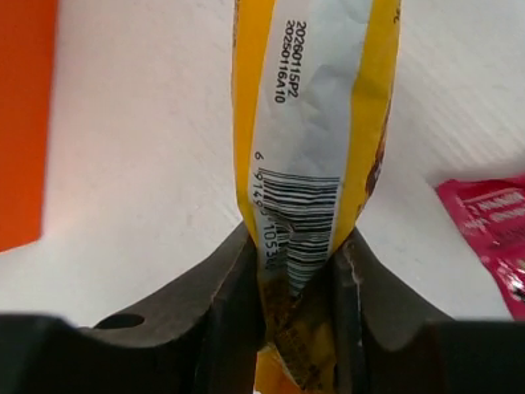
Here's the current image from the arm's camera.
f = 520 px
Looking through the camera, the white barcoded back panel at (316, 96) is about 9.3 centimeters away.
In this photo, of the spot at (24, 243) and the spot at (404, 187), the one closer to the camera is the spot at (404, 187).
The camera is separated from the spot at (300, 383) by 11.9 centimeters.
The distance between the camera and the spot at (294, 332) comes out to 11.6 centimeters.
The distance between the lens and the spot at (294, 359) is 11.8 centimeters.
